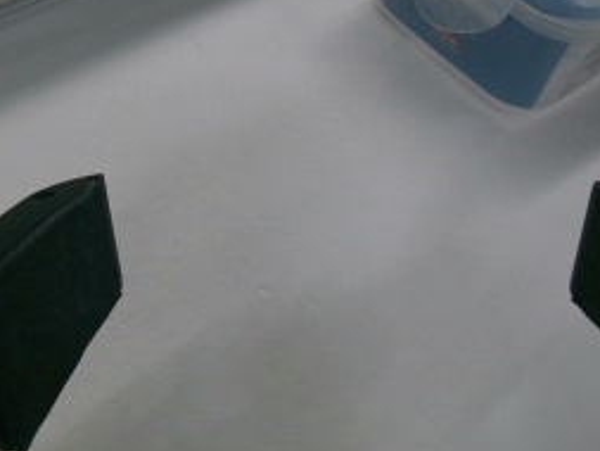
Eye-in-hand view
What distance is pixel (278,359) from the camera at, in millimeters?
Pixel (278,359) sits about 132 mm away.
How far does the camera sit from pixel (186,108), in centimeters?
Estimated at 17.1 cm.
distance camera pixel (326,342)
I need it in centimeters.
Estimated at 13.4 cm.
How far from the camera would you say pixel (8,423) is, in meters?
Maybe 0.067 m.
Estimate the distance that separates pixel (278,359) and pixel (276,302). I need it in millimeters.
Roughly 15 mm in a straight line.
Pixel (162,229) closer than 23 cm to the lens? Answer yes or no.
Yes.
